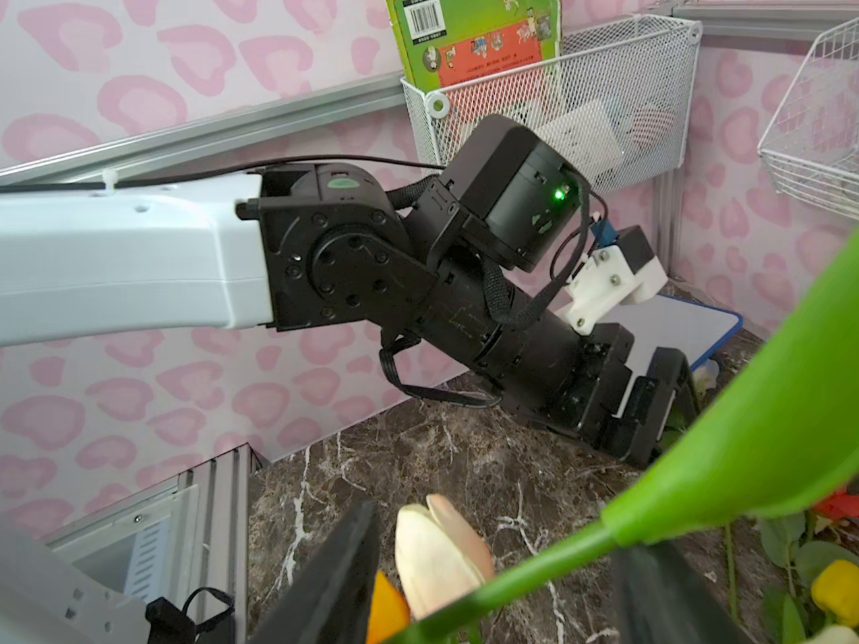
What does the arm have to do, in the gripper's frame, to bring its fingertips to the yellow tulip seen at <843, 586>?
11.4 inches right / 11.4 inches down / 6.4 inches forward
